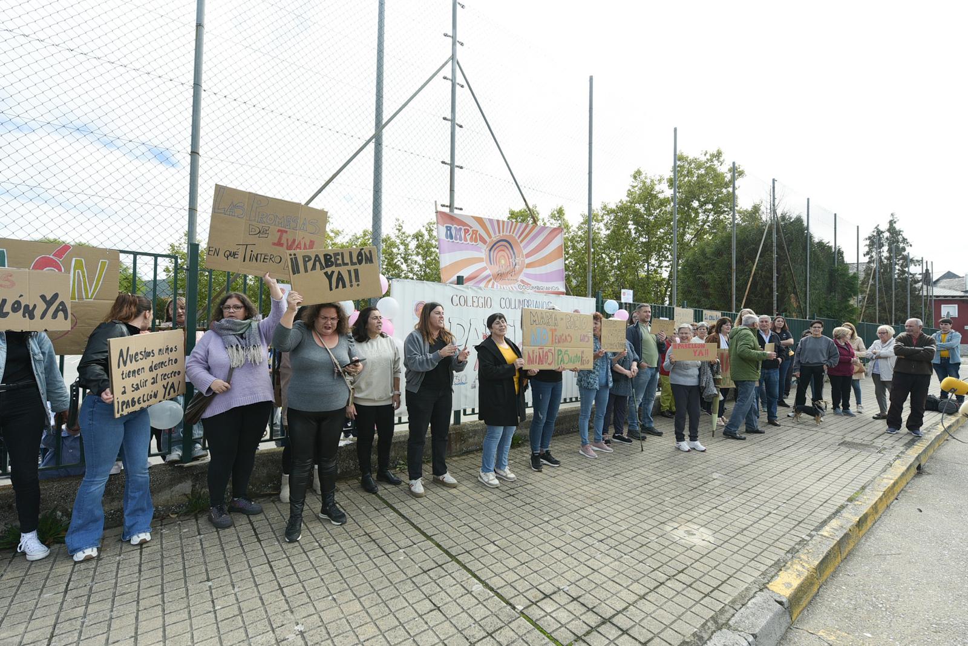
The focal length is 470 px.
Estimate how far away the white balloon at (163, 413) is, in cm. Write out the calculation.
Opposite edges: (148, 415), (183, 415)
True size: about 26.5 cm
Size in the image = 183 - 148 = 35 px
Depth = focal length * true size / size in the image = 470 * 26.5 / 35 = 355.9 cm
